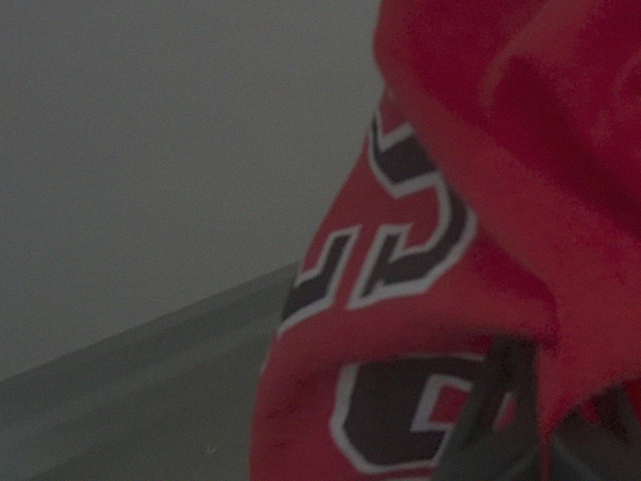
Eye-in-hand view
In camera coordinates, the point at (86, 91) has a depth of 706 millimetres.
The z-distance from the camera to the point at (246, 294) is 825 millimetres.
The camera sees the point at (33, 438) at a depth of 766 millimetres.
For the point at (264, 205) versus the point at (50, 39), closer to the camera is the point at (50, 39).
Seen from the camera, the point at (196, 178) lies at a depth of 762 millimetres.
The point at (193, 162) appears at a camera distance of 755 millimetres.
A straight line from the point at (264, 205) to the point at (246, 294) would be 97 millimetres long.
